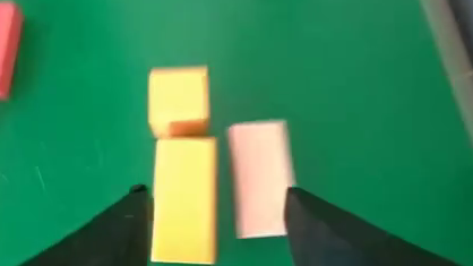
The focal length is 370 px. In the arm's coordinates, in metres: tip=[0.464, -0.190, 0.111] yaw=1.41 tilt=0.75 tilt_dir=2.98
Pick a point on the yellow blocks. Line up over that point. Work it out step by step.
Yellow blocks: pixel (183, 197)
Where the gripper would land: (209, 233)
Gap right in the picture ≈ -0.012 m
Gap up in the picture ≈ 0.016 m
Picture right, in the arm's axes = (cos(yaw), sin(yaw)) = (cos(1.41), sin(1.41)) = (0.160, 0.987)
Picture up, in the arm's axes = (-sin(yaw), cos(yaw)) = (-0.987, 0.160)
Move = gap right · picture right + gap up · picture up = -0.012 · (0.160, 0.987) + 0.016 · (-0.987, 0.160) = (-0.018, -0.009) m
Target = tip + move = (0.464, -0.190) + (-0.018, -0.009) = (0.446, -0.199) m
Distance to move = √((-0.018)² + (-0.009)²) = 0.02012 m
Lined up before the move (within 0.02 m)? 0.02012 ≥ 0.02, so no
